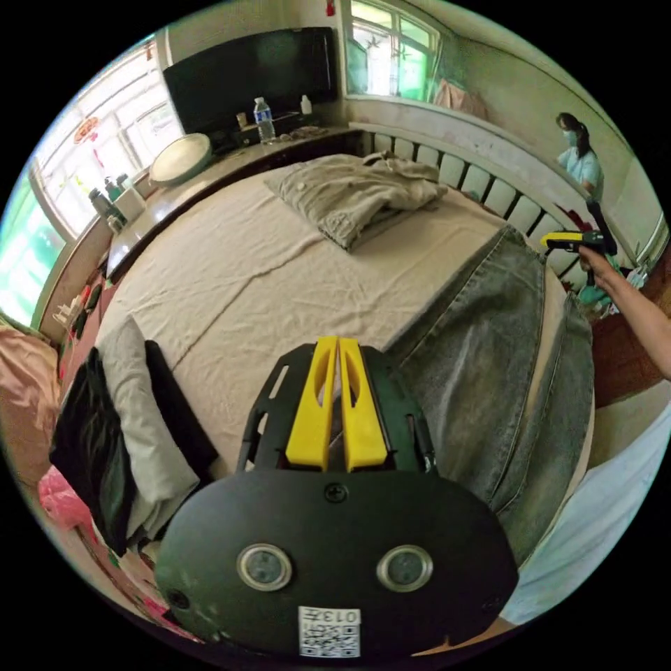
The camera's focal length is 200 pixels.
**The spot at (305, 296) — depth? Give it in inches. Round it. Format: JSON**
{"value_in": 14}

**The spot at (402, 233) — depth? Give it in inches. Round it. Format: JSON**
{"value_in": 16}

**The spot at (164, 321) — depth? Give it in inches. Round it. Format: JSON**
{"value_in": 14}

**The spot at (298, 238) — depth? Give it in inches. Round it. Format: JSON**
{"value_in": 16}

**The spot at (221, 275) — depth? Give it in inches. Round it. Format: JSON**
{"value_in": 15}

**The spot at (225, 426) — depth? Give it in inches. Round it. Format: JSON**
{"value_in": 11}

